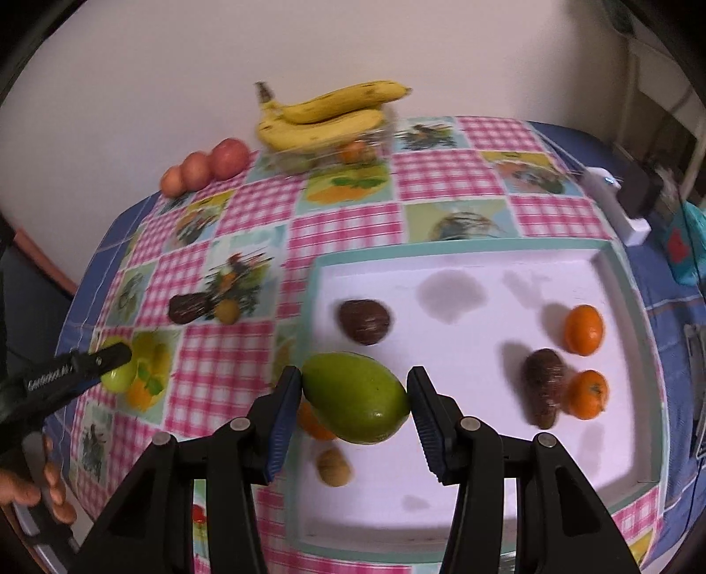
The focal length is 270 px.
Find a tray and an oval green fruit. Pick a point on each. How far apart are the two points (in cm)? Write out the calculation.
Tray: at (474, 305), depth ≈ 20.6 cm
Oval green fruit: at (356, 397), depth ≈ 9.6 cm
Gap across the image ≈ 10.4 cm
Depth gap = 20.6 - 9.6 = 11.0 cm
Total distance = √(gap across the image² + depth gap²) = √(10.4² + 11.0²) = 15.1 cm
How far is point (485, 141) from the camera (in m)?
0.323
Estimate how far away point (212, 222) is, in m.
0.353
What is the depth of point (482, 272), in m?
0.219
